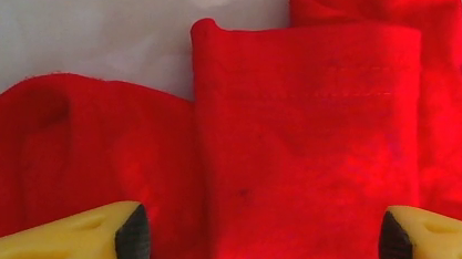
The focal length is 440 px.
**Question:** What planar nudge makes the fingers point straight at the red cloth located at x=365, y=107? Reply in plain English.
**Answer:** Shift it 26 millimeters right and 12 millimeters up.

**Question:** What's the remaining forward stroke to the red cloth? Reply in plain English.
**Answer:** Around 30 millimeters forward.

